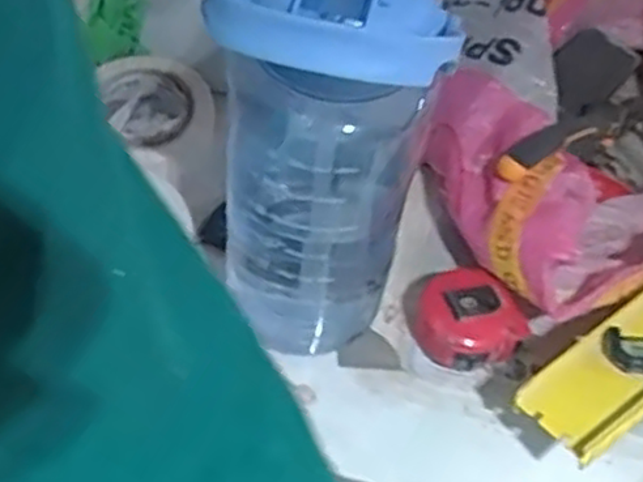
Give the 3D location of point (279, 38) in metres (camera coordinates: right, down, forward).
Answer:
(-0.016, -0.077, 0.328)

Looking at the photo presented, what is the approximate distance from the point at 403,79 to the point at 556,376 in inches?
9.88

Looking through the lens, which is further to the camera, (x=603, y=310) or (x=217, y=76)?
(x=217, y=76)

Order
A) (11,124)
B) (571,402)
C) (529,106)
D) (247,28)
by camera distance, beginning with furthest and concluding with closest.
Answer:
(529,106), (571,402), (247,28), (11,124)

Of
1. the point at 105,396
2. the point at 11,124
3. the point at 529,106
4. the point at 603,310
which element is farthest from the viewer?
the point at 529,106

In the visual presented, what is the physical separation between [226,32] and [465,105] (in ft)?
1.063

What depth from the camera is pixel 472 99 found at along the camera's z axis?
633 millimetres

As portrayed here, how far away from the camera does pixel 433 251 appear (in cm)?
63.6

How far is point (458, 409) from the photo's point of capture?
0.565 m

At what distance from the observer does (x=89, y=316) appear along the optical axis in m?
0.270

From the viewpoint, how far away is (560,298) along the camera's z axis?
57.0cm

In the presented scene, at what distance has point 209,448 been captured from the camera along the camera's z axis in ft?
1.139

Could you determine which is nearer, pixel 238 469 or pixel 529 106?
pixel 238 469

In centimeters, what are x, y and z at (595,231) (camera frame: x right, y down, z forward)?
(19.0, -0.6, 61.2)

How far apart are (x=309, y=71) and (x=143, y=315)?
0.371ft

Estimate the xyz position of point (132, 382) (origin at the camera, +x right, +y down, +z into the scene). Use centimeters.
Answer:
(-6.7, 5.0, 30.0)

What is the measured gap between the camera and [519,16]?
2.141 ft

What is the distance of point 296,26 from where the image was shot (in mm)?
326

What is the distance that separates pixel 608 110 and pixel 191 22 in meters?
0.305

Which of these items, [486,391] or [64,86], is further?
[486,391]

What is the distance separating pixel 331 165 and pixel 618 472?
0.265m

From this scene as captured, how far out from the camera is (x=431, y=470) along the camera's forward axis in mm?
537

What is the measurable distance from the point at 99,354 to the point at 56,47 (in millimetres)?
104
